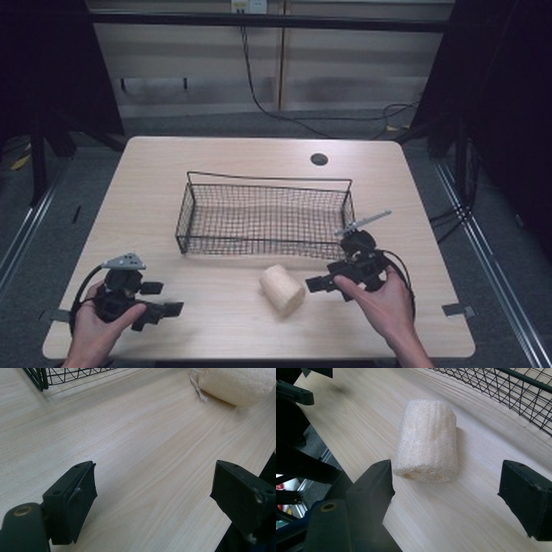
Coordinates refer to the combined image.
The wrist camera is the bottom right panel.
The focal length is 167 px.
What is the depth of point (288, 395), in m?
0.231
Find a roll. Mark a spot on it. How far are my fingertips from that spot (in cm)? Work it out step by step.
Where the fingertips would meet: at (444, 469), depth ≈ 11.2 cm
Roll: at (428, 443), depth ≈ 15.3 cm
Ahead = object depth - fingertip depth = 15.3 - 11.2 = 4.1 cm
Right of the fingertips ≈ -1.2 cm
Down from the fingertips ≈ -2.1 cm
Total distance = sqrt(ahead^2 + right^2 + down^2) = sqrt(4.1^2 + (-1.2)^2 + (-2.1)^2) = 4.8 cm
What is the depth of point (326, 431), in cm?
31.5
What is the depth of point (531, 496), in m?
0.073
